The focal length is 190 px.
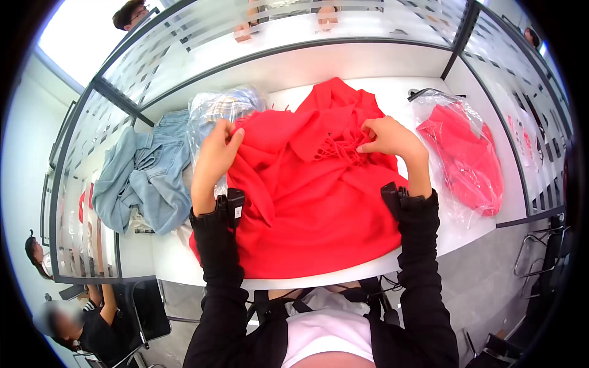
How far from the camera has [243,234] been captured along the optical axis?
1.177 feet

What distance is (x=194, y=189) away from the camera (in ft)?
0.81

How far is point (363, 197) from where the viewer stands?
1.118ft

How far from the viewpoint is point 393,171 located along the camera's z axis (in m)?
0.34

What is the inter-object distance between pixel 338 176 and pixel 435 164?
0.24 m

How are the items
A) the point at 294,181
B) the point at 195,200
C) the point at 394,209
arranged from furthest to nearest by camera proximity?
the point at 294,181
the point at 394,209
the point at 195,200

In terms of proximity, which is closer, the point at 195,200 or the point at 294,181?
the point at 195,200

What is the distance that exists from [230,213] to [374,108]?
1.307 ft

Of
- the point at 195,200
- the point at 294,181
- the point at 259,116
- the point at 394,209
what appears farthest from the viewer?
the point at 294,181

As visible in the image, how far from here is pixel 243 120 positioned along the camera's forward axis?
30.9cm

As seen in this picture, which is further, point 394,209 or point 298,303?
point 298,303

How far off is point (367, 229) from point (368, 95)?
329mm

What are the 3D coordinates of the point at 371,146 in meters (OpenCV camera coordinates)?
(0.137, -0.061, 0.294)

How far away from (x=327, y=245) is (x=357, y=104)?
0.31 metres

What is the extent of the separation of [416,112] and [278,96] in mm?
373

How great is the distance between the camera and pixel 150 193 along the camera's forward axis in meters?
0.33

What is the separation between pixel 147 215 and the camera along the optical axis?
32.6cm

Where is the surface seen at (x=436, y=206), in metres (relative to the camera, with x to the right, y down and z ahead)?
(0.237, 0.039, 0.237)

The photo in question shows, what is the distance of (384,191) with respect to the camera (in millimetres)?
293

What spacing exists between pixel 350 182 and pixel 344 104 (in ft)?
0.63

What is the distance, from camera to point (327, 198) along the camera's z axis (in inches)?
13.84

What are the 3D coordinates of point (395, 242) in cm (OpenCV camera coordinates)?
(21.5, 12.3, 32.8)

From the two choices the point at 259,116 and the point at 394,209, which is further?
the point at 259,116
